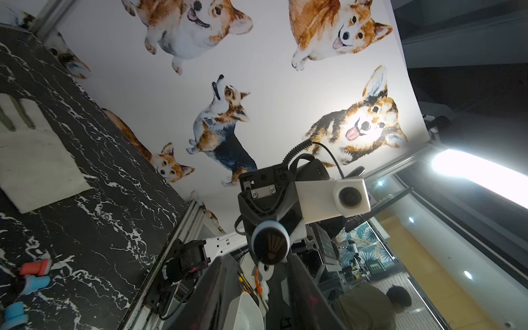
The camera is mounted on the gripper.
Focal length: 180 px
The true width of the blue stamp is 3.1 cm.
